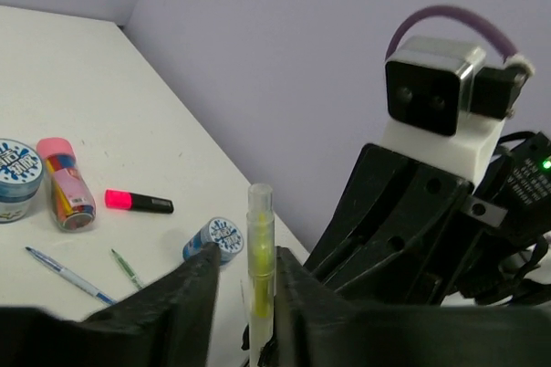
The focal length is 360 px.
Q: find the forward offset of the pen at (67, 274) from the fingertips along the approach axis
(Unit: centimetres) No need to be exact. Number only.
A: 12
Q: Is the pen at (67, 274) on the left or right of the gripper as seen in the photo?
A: left
